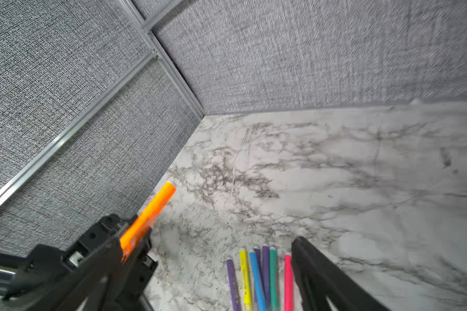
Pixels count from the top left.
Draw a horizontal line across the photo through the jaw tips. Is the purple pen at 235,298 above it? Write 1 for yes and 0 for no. 0
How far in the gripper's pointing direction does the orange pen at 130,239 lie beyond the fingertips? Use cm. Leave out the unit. 5.3
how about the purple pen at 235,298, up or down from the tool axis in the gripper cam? down
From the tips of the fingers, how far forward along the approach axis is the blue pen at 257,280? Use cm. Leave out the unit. 14.6
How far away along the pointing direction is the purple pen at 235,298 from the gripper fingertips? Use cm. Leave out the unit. 13.9
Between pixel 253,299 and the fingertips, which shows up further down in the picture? pixel 253,299
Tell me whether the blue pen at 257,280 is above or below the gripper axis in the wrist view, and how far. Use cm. 29.4 down
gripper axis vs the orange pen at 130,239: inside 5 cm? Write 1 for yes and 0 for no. 0
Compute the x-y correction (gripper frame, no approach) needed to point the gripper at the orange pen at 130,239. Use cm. 7.7 left; 6.2 down
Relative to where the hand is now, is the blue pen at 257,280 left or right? right
